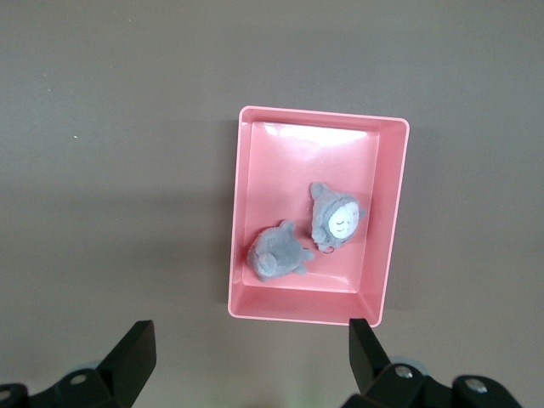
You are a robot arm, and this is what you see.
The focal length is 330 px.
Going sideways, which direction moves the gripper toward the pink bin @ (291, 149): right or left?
Right
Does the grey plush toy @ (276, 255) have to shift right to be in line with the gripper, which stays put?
Nope
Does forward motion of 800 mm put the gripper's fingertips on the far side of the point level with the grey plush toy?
Yep
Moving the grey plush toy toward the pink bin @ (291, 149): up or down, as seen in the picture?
Up
